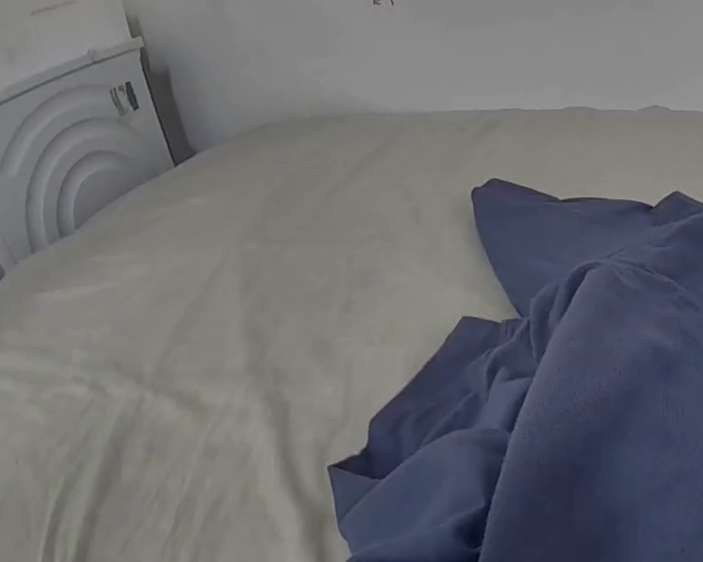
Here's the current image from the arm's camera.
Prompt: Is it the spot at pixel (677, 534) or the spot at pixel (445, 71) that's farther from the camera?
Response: The spot at pixel (445, 71).

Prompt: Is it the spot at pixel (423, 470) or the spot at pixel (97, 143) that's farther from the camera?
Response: The spot at pixel (97, 143).

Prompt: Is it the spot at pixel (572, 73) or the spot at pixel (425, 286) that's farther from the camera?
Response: The spot at pixel (572, 73).

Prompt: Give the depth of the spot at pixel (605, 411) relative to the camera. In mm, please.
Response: 162 mm.

